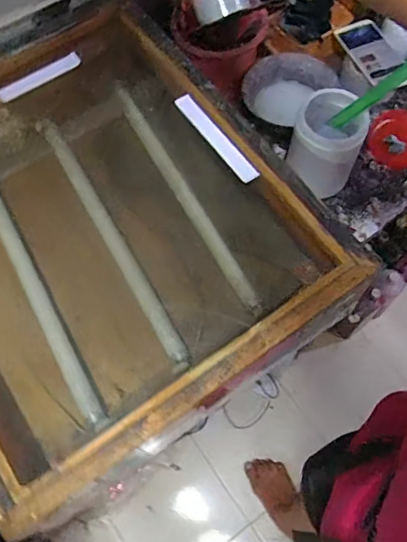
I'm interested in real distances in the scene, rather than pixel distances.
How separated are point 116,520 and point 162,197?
92.5cm

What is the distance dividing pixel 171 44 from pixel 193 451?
103.9cm

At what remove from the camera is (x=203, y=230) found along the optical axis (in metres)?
0.709

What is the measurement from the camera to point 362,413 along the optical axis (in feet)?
4.531

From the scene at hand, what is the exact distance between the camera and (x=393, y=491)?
1.234 feet

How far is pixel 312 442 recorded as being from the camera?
138.4 centimetres

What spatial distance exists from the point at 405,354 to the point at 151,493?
82.6 centimetres

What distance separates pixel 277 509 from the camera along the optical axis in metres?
1.219

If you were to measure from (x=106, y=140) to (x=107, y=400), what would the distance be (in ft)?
1.372

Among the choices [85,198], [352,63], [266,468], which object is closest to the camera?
[85,198]

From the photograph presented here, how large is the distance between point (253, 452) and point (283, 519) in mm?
208

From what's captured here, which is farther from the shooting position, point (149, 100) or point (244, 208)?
point (149, 100)

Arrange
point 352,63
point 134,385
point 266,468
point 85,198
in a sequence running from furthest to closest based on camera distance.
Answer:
point 266,468 > point 352,63 > point 85,198 > point 134,385

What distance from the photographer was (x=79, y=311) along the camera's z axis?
2.362 feet

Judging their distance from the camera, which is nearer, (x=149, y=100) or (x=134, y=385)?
(x=134, y=385)

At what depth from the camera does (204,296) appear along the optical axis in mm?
673

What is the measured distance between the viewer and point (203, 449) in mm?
1360

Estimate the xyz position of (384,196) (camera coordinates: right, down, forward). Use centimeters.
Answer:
(28.7, -11.8, 77.7)

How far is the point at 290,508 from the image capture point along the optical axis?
1.222 meters

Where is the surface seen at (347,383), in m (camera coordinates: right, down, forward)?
(0.416, 0.327, 1.403)

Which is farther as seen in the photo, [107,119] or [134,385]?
[107,119]

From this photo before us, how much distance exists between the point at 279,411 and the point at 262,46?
959 millimetres

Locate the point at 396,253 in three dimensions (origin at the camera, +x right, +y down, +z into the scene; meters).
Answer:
(0.528, -0.048, 1.334)
